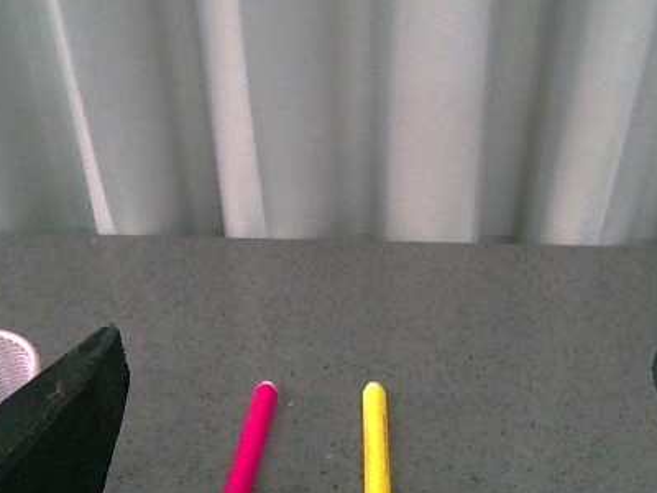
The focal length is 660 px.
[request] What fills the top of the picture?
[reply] A pale grey curtain
[request] What's the range from the camera to the pink pen seen at (243, 475), in cm? Answer in JSON.
[reply] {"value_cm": 40.6}
[request] Compute the depth of the spot at pixel (360, 143) in camera coordinates. Give it in cm. Answer in JSON.
[reply] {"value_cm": 63.3}
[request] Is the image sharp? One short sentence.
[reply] No, the image is somewhat soft and grainy.
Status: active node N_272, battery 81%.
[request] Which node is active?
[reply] N_272
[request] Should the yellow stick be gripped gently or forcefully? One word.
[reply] Gently
[request] Give the depth of the spot at pixel (197, 66) relative to the camera. Give it in cm. Answer in JSON.
[reply] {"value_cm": 59.3}
